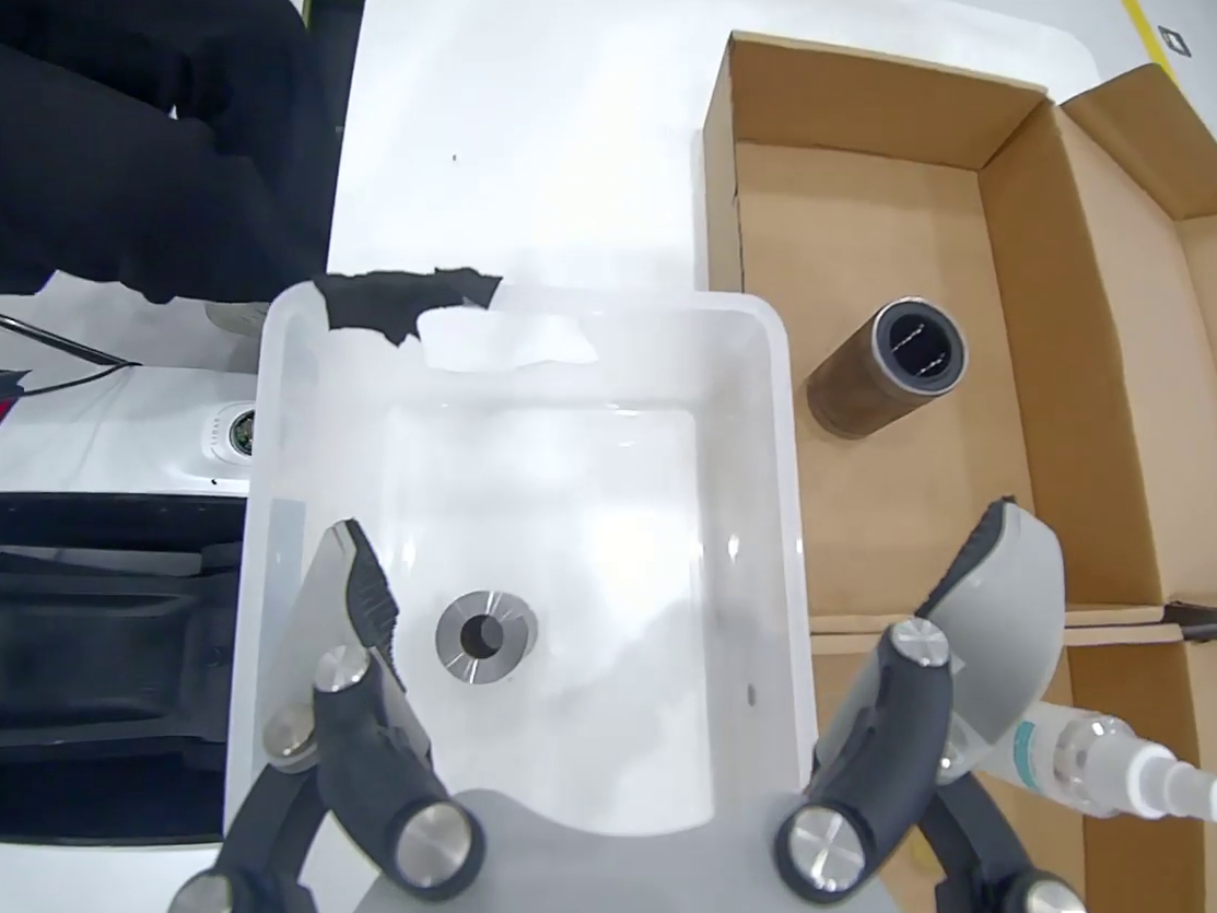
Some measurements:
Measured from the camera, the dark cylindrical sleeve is 241 millimeters away.
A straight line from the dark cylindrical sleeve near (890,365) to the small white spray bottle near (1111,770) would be 182 millimeters long.
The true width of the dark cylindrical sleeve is 51 millimeters.
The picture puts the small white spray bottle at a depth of 178 millimeters.
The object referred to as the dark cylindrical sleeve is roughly 84 millimeters long.
